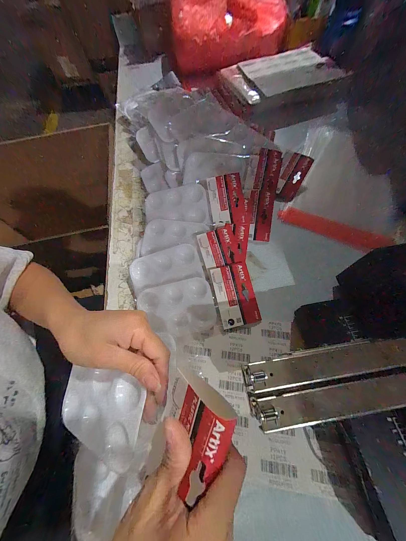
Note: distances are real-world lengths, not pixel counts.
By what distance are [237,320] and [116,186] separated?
431 mm

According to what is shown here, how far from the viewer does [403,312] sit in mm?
233

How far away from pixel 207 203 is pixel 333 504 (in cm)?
44.6

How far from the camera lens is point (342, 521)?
217 millimetres

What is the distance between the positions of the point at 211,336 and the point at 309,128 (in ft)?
1.853

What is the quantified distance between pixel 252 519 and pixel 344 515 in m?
0.103

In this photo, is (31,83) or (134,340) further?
(31,83)

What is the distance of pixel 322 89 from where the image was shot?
18.07 inches

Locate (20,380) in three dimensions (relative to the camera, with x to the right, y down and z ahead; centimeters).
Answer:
(-22.7, 13.7, 23.9)

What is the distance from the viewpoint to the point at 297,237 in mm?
382

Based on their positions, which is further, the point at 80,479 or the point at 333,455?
the point at 333,455

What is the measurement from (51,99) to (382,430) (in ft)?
3.036

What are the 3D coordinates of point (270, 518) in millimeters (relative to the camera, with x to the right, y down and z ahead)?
(78, 287, 224)

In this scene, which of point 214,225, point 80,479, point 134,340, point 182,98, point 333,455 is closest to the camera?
point 134,340

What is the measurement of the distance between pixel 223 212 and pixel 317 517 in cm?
43.0

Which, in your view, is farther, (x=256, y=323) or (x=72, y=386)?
(x=256, y=323)

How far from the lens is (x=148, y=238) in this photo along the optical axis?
37.2cm

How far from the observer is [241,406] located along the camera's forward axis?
26.8 cm

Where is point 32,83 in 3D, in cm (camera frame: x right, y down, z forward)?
(-41.0, -44.9, 46.3)

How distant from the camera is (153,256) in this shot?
33.9cm

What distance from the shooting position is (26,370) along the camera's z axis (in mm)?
249

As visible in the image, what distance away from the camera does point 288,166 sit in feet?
1.355

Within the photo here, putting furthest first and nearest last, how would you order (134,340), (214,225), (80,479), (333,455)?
1. (214,225)
2. (333,455)
3. (80,479)
4. (134,340)
